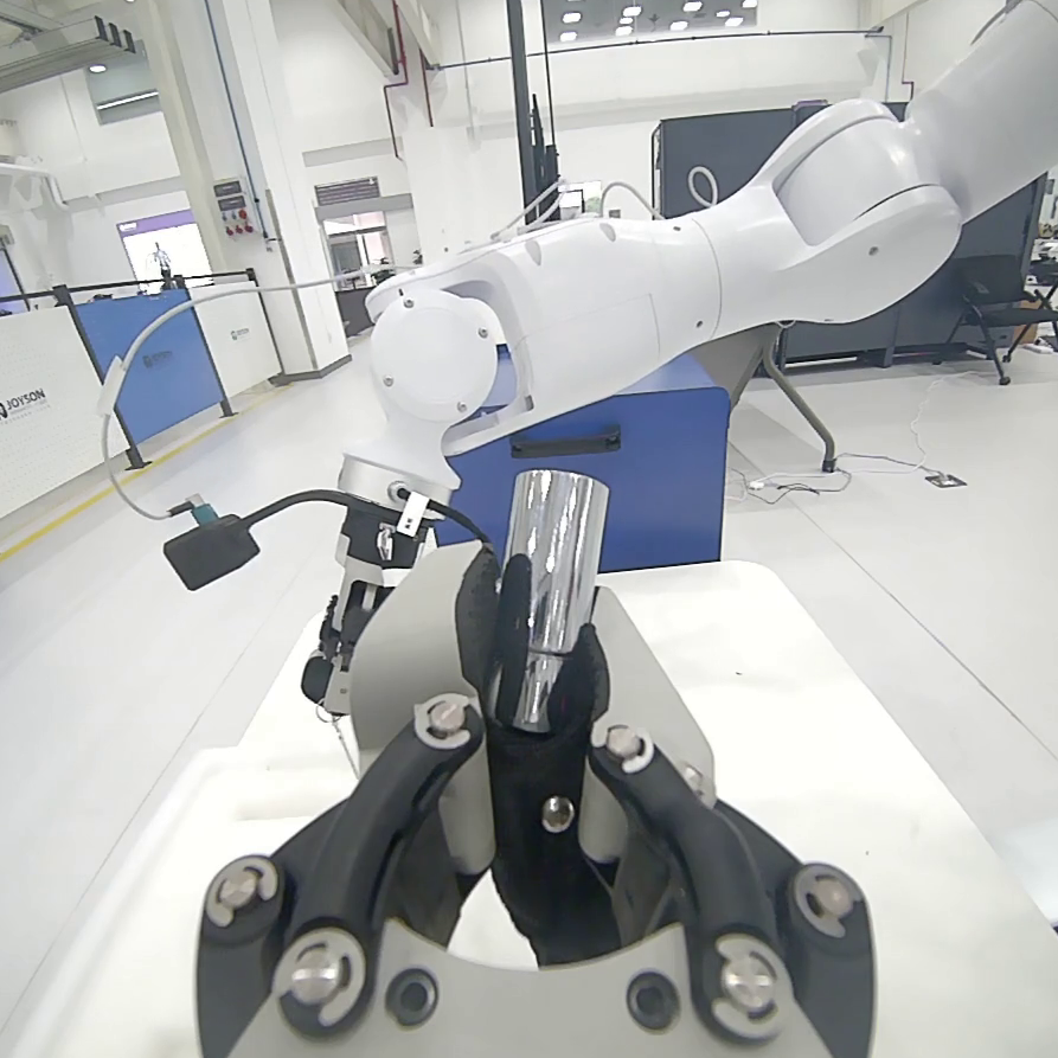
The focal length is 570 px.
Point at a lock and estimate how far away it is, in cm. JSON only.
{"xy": [546, 592], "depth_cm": 12.1}
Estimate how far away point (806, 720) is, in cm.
49.4
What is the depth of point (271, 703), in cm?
59.7
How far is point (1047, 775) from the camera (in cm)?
112.4
